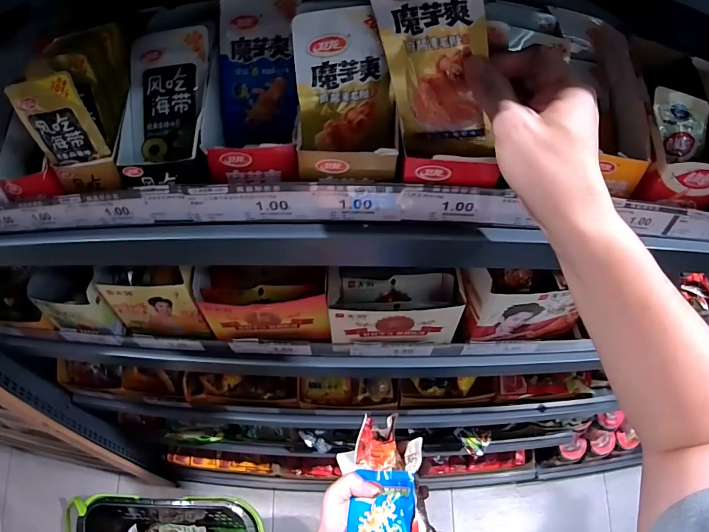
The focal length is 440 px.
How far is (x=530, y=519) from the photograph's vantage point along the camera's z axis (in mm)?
1154

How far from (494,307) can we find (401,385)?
1.093ft

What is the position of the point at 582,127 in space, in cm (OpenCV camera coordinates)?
(13.0, -8.2, 21.9)

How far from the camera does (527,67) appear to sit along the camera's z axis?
0.789 feet

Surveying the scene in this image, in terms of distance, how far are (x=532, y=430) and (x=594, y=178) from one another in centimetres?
93.0

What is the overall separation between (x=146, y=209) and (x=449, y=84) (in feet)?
0.82

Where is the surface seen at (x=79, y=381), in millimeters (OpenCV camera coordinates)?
(-569, 227, 745)

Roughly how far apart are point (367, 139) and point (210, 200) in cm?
13.0

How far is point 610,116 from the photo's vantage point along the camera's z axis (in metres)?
0.36

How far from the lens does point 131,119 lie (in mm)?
311

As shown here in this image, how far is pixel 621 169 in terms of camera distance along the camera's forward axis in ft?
1.04

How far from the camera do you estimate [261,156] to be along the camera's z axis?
31.7cm

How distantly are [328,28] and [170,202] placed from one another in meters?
0.18

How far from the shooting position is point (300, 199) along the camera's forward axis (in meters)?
0.33

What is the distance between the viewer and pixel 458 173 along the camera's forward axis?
0.31 m

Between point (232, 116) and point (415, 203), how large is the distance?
172 millimetres

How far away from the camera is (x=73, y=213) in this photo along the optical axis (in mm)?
325

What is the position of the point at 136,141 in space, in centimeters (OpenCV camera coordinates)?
(-18.2, -10.3, 31.9)
